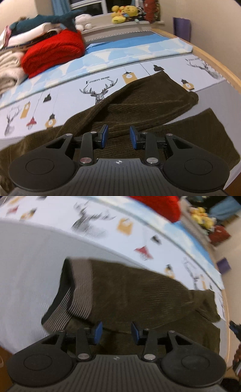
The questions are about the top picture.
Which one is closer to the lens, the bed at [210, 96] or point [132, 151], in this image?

point [132, 151]

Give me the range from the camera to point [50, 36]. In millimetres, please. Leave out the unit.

679

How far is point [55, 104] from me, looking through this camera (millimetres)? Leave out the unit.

471

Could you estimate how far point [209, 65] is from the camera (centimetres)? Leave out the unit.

50.3

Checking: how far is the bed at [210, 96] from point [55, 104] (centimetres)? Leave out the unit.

69.8

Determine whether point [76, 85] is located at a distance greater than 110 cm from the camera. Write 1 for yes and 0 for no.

0

